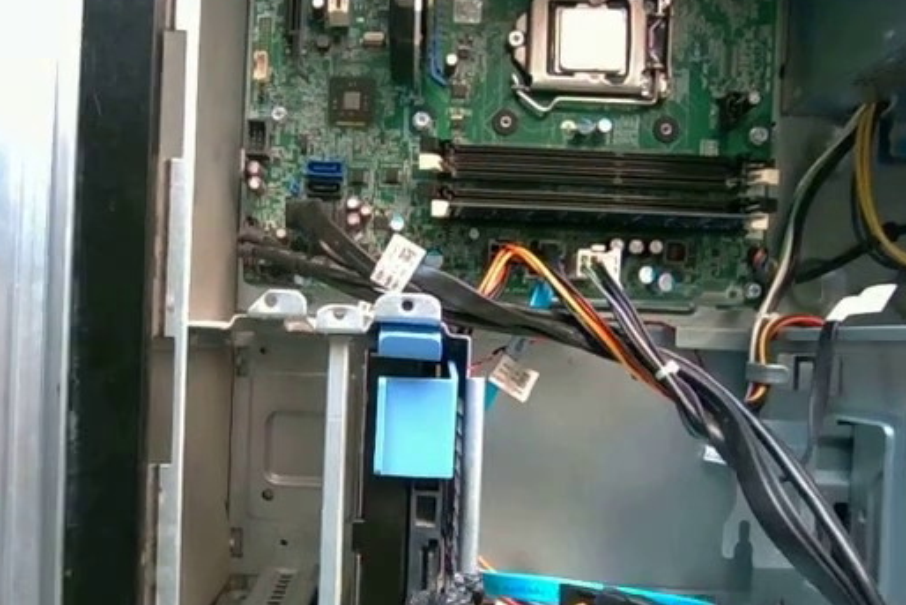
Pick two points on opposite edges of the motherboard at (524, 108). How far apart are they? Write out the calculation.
True size ≈ 24.4 cm
Edge pixels: (250, 102), (775, 115)
Apparent size = √((775 - 250)² + (115 - 102)²) = 525 px
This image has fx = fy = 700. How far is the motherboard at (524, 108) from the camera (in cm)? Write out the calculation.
Distance = focal length × true size / apparent size = 700 × 24.4 / 525 = 32.5 cm
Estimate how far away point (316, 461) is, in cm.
33.8
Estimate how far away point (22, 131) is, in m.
0.340
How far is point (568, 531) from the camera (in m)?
0.343
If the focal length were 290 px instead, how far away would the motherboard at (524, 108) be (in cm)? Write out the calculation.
Distance = focal length × true size / apparent size = 290 × 24.4 / 525 = 13.5 cm
